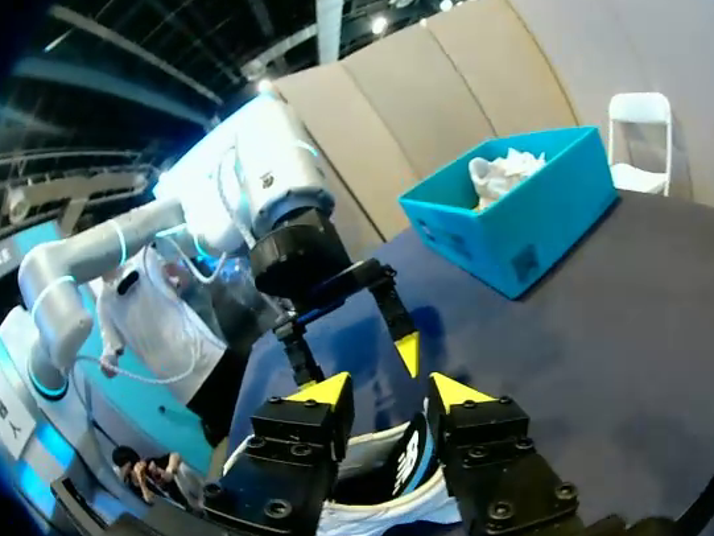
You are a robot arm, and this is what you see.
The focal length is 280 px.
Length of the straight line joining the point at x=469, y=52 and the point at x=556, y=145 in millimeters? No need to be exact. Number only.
2087
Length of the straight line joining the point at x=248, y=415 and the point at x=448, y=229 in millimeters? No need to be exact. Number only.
580
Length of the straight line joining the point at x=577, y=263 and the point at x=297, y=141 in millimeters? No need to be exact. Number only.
404
